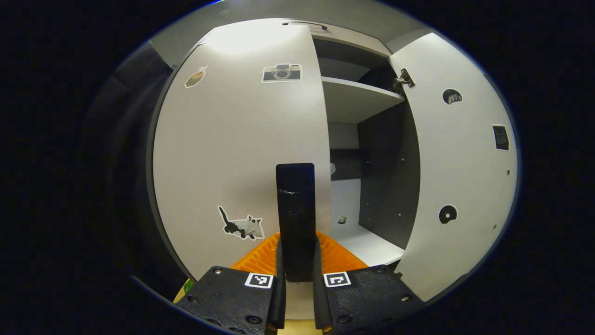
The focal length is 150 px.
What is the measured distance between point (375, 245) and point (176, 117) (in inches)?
21.85

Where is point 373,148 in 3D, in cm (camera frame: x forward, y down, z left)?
(41.8, -7.6, -23.8)

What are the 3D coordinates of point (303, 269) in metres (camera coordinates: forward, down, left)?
(0.117, 0.113, -0.006)

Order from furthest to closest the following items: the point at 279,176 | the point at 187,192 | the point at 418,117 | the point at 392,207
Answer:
the point at 392,207, the point at 418,117, the point at 187,192, the point at 279,176

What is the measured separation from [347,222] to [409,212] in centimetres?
28.3

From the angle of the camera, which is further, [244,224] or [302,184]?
[244,224]

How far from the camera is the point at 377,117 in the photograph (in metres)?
0.373

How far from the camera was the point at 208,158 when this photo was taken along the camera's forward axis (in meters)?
0.154

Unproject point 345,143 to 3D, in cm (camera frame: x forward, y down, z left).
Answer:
(49.7, -10.6, -17.0)

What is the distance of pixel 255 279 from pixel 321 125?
0.166m

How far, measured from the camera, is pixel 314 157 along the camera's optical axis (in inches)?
6.10

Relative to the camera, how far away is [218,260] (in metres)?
0.156

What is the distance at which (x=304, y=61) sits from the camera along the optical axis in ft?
0.518

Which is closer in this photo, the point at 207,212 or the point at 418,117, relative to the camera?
the point at 207,212

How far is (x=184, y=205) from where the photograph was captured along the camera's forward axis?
0.150m

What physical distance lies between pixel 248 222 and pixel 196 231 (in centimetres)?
8.4

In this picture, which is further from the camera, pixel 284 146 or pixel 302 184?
pixel 284 146

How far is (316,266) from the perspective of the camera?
0.081m

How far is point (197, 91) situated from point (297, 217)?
0.224 meters

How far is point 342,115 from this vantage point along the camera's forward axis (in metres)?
0.404

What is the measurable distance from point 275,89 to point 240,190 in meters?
0.144

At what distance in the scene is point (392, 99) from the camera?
25.8 centimetres

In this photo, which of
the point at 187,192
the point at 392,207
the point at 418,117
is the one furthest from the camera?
the point at 392,207
